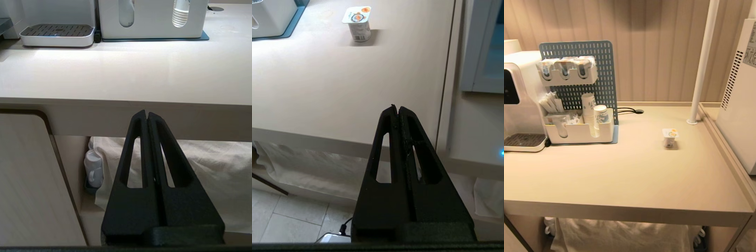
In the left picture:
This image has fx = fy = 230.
**Question:** Find the distance between the white cloth near x=239, y=181 and the table near x=127, y=80.
**Answer:** 0.511 metres

**Question:** How far do you reckon the spot at x=144, y=77 is from the spot at x=117, y=100?
**Answer:** 0.097 metres

**Question:** i need the depth for the table near x=127, y=80
**Answer:** 0.467 metres

**Question:** Depth-wise, how much farther is the white cloth near x=239, y=181 than the spot at x=188, y=71?
**Answer:** 0.222 metres

**Question:** If I'm looking through this camera, how far away is the spot at x=42, y=44?
**Answer:** 0.587 metres

